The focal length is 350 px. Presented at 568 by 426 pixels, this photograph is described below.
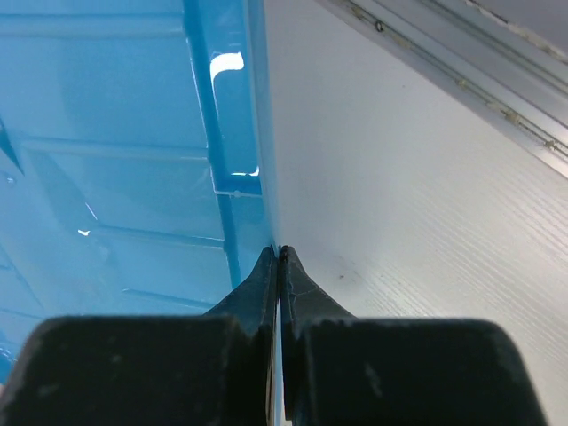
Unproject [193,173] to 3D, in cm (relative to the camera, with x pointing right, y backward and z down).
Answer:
(-3.6, -13.7, -1.6)

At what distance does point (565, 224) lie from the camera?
0.253 meters

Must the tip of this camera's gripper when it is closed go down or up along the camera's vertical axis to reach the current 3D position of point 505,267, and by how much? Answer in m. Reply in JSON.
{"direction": "down", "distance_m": 0.026}

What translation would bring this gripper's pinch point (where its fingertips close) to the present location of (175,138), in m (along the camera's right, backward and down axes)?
(-0.040, 0.017, -0.046)

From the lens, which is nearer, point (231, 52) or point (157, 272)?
point (231, 52)

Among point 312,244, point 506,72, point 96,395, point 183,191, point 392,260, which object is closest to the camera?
point 96,395

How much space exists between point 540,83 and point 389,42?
11.6 centimetres

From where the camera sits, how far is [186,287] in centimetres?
16.9

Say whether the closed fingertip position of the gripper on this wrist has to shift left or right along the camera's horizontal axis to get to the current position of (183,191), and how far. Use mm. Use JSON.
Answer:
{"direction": "left", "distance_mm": 40}

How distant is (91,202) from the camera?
15.8 cm

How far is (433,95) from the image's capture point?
0.906 feet

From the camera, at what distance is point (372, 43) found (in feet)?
0.949

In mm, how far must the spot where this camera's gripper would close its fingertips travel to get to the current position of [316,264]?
205

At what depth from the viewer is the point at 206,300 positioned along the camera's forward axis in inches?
6.63

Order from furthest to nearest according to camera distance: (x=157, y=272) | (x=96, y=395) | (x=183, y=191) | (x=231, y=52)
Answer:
(x=157, y=272) > (x=183, y=191) > (x=231, y=52) > (x=96, y=395)

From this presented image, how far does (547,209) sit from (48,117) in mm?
319

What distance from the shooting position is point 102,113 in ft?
0.445

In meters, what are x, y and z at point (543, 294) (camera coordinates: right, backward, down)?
(0.203, -0.267, 0.063)

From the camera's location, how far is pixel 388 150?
299 millimetres

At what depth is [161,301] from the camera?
0.178 meters

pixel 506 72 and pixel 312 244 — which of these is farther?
pixel 312 244

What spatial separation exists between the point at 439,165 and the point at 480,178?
3.2 cm

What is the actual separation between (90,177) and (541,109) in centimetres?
29.7

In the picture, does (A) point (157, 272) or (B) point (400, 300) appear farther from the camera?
(B) point (400, 300)

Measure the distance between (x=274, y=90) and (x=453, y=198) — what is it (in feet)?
0.623

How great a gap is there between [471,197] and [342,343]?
0.286m

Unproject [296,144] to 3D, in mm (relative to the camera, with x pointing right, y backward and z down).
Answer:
(12, -335, -67)
